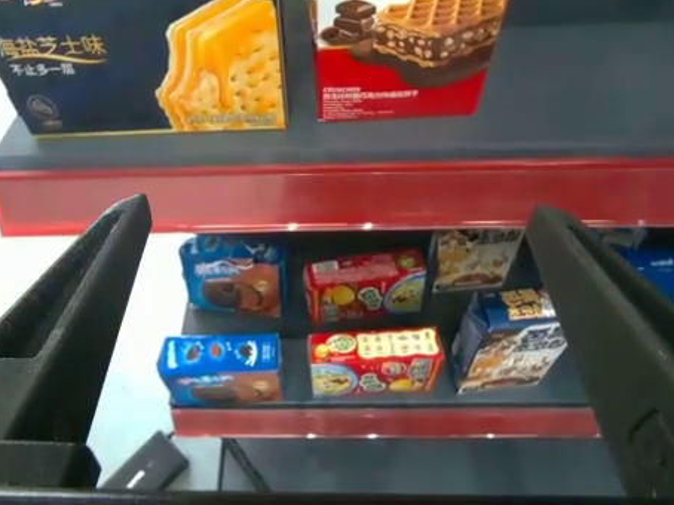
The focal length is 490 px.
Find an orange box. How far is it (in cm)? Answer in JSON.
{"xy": [367, 361], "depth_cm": 53.2}
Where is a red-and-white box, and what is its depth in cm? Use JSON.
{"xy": [407, 23], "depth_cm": 22.9}
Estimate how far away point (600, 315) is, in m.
0.094
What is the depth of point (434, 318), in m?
0.601
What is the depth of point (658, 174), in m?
0.235
